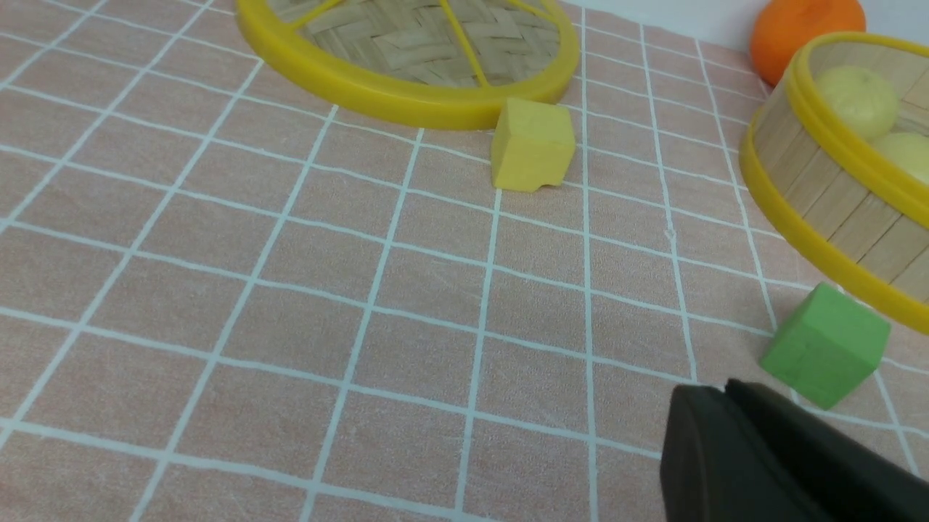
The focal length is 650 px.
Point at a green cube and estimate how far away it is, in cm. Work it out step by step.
Location: (824, 351)
Endpoints: (797, 392), (858, 302)
Apparent size = √((858 - 797)² + (392 - 302)²) = 109 px
Physical size ≈ 4.8 cm
Depth = focal length · physical size / apparent size = 650 · 4.8 / 109 = 28.6 cm
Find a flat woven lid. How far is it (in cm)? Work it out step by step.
Location: (435, 36)
Endpoints: (269, 64), (577, 64)
Apparent size = 577 - 269 = 308 px
Physical size ≈ 18.8 cm
Depth = focal length · physical size / apparent size = 650 · 18.8 / 308 = 39.7 cm
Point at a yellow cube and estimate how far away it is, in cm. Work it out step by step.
Location: (532, 153)
Endpoints: (526, 191), (540, 103)
Apparent size = √((540 - 526)² + (191 - 103)²) = 89 px
Physical size ≈ 4.7 cm
Depth = focal length · physical size / apparent size = 650 · 4.7 / 89 = 34.3 cm
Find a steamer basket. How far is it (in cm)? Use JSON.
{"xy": [820, 239], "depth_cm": 35.8}
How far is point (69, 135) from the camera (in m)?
0.29
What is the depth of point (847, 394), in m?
0.30
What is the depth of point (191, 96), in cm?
33.2
